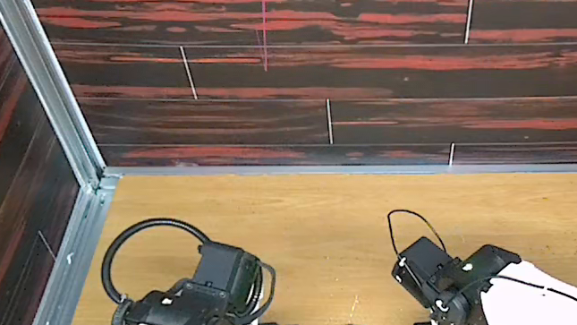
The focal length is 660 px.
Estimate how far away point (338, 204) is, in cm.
118.0
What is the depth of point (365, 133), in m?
1.188
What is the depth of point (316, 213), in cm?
116.9
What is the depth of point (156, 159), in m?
1.245
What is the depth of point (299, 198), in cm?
118.6
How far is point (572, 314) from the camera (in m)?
0.581
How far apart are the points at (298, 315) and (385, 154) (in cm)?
37.0
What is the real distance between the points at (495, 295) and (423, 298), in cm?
12.7
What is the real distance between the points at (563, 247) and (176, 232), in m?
0.638
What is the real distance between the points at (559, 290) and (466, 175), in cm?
63.5
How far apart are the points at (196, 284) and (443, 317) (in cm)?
25.8
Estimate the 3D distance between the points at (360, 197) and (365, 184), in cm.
3.0
